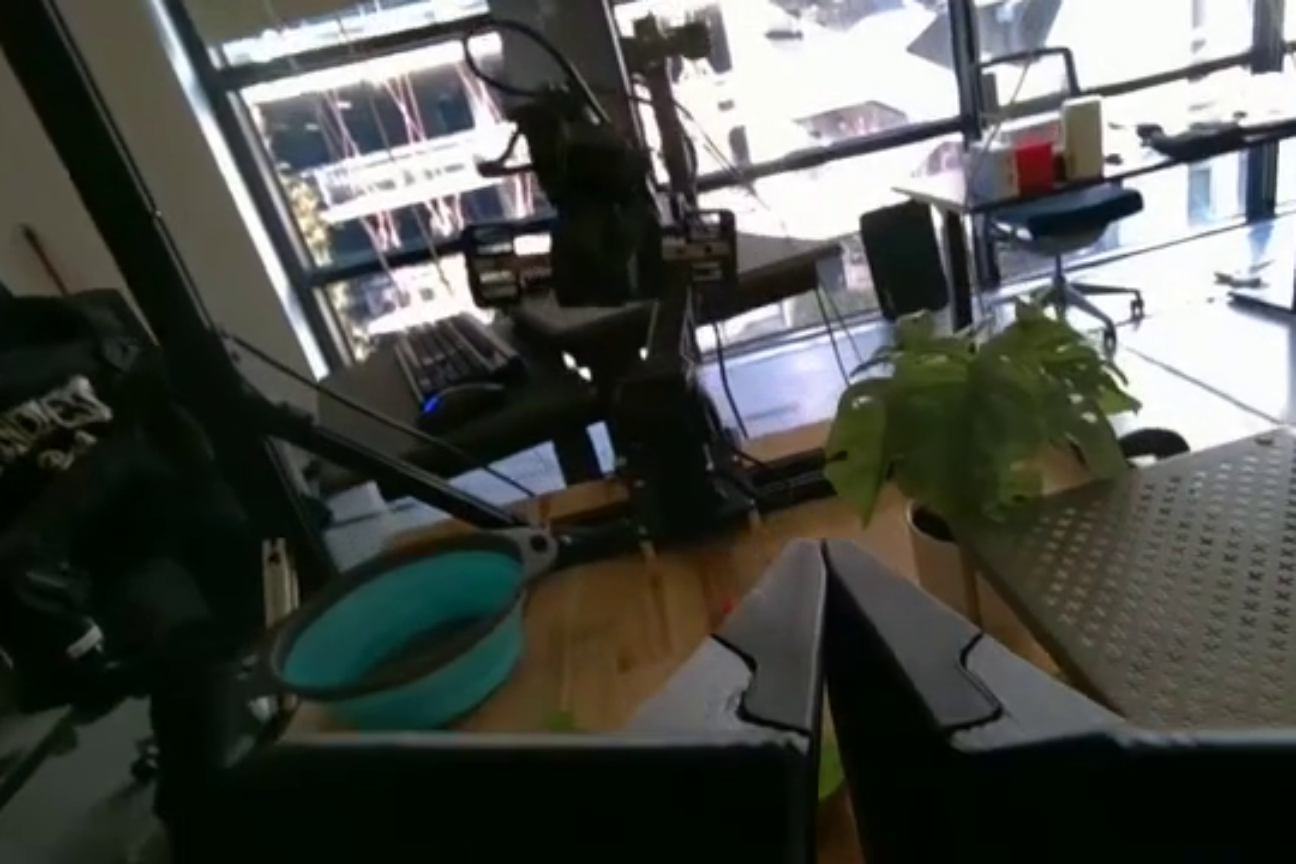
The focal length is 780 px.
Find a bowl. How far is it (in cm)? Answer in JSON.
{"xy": [450, 591], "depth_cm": 68.7}
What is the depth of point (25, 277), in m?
3.325
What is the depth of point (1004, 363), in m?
0.433
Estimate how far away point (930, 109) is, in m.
3.726
